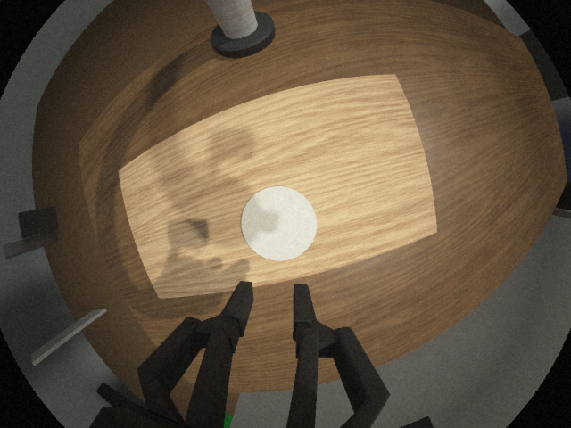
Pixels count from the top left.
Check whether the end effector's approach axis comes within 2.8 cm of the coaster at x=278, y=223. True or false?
True.
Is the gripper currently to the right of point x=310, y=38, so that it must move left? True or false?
False.
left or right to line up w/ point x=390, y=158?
right
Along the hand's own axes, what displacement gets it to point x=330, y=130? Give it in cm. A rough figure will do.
right: 6, up: 12 and forward: 12
